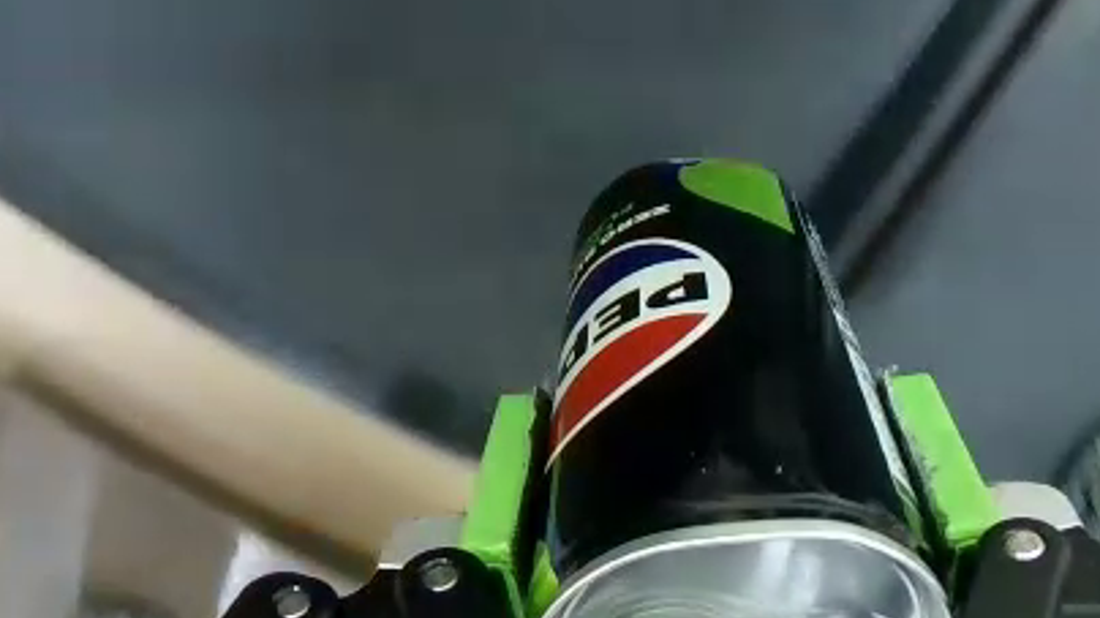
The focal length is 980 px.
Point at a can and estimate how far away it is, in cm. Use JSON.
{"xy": [750, 603], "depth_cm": 10.0}
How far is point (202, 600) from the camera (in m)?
0.290
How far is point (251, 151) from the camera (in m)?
0.234
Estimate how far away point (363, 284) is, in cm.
25.2
